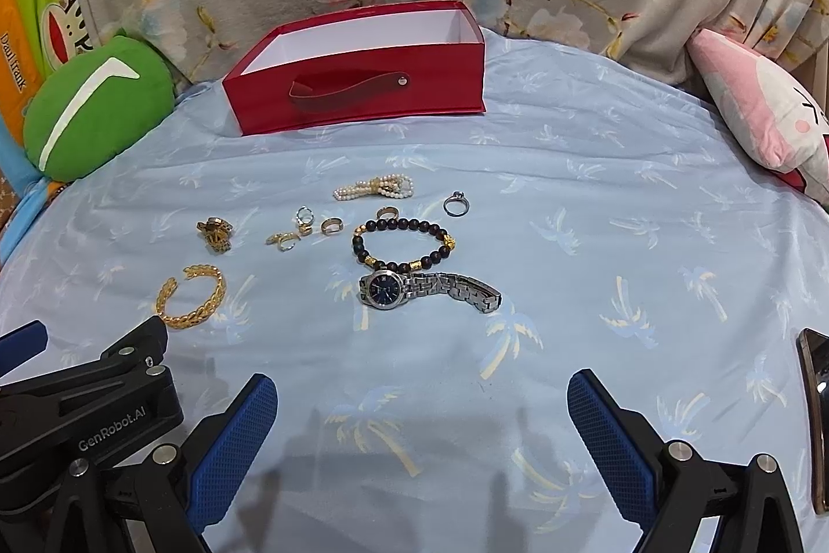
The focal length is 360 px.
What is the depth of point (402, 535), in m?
0.132
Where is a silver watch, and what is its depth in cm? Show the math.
Pixel: (384, 288)
Opposite edges: (360, 288), (500, 293)
Size in pixels = sqrt((500 - 360)^2 + (293 - 288)^2) = 140 px
Physical size ≈ 8.6 cm
Depth = focal length * physical size / size in pixels = 360 * 8.6 / 140 = 22.1 cm
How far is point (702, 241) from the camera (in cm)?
25.6
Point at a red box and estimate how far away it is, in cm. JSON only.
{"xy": [410, 58], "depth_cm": 35.0}
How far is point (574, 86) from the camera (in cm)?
47.2
